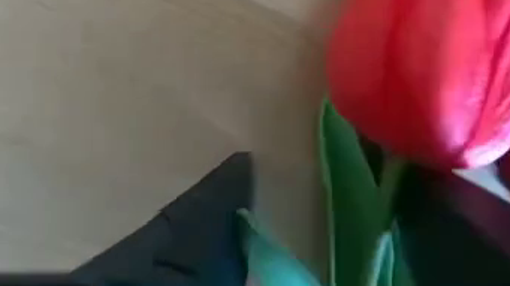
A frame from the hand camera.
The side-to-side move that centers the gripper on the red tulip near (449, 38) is 1.8 cm to the right.
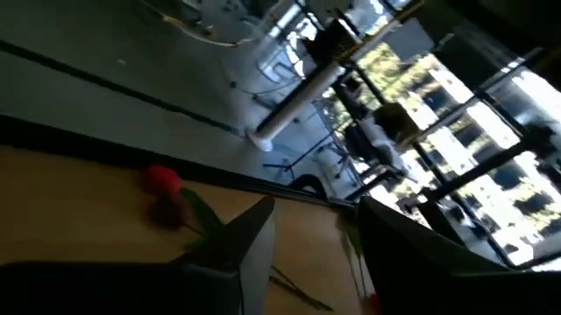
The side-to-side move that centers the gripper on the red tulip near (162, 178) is 15.7 cm to the left.
